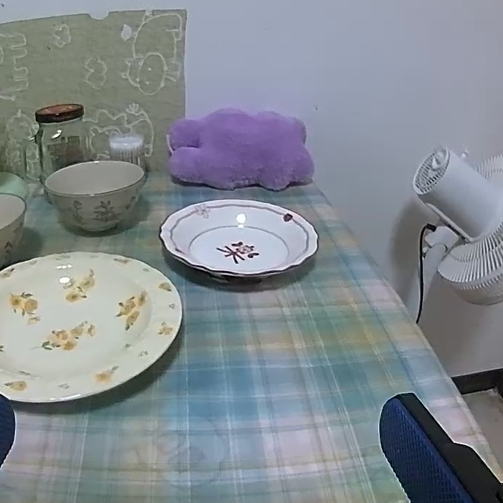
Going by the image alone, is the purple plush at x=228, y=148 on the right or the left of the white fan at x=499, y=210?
left
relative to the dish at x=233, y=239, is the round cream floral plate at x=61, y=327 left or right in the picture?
left
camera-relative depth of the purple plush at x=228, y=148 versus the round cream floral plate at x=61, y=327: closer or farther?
farther
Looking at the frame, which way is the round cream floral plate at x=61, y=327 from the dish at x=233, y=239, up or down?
down
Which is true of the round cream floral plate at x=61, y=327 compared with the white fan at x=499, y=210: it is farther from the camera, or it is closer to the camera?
closer
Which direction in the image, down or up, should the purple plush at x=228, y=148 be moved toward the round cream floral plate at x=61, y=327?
down
